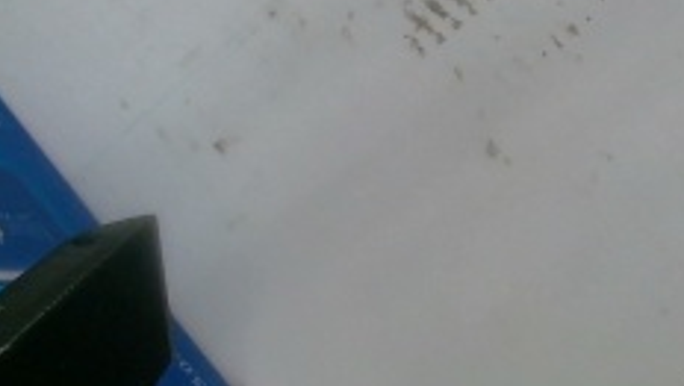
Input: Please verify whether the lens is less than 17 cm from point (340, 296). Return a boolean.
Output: False
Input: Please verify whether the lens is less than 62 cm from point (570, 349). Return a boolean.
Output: True
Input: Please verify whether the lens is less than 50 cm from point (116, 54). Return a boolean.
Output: True
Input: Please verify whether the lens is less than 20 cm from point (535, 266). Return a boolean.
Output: False
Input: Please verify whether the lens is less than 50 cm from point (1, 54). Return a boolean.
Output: True
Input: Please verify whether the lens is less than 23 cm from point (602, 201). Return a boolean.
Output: False
